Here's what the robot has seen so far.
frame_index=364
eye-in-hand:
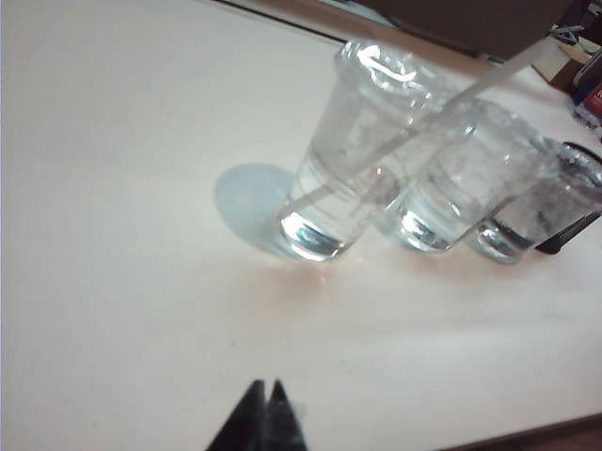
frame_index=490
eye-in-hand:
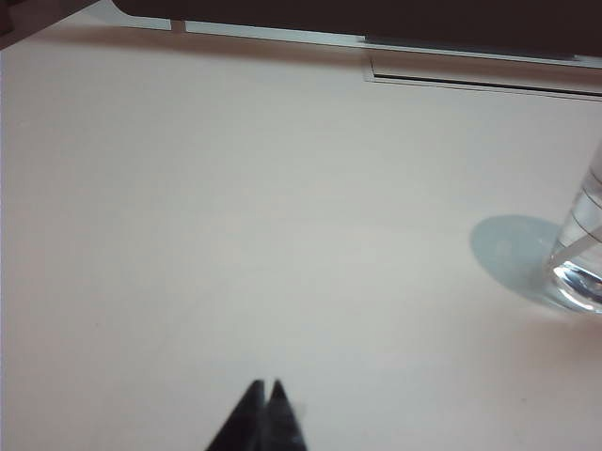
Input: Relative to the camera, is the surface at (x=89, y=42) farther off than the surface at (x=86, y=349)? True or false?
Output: True
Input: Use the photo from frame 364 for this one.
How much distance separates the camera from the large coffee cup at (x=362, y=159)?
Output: Roughly 26.3 centimetres from the viewpoint.
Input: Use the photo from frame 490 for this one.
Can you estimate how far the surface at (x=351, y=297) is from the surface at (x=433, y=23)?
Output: 58.1 centimetres
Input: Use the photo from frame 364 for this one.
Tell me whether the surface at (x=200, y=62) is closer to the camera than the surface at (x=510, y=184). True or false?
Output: False
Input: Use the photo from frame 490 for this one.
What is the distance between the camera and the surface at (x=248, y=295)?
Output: 27.6 centimetres.
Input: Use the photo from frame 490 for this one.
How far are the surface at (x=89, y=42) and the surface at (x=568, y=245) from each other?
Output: Close to 67.4 centimetres.
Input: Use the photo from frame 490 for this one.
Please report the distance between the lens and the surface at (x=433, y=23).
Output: It's roughly 69.1 centimetres from the lens.
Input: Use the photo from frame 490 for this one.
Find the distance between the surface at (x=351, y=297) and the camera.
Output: About 28.1 centimetres from the camera.
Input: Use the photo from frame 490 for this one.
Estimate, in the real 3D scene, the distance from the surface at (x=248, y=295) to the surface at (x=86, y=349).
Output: Estimated: 9.6 centimetres.
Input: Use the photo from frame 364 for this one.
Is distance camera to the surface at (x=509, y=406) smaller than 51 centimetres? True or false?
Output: True
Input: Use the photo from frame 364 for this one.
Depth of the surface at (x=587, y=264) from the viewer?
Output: About 52.9 centimetres.
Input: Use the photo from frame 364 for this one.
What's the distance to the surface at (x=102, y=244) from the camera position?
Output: 27.0 centimetres, roughly.
